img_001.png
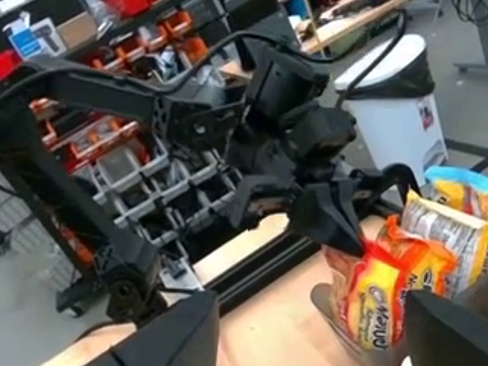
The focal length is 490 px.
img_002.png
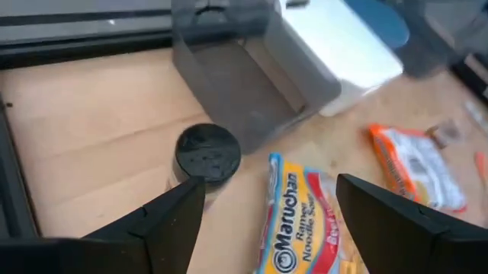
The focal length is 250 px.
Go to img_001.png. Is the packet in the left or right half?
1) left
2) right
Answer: 2)
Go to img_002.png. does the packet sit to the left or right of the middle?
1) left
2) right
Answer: 2)
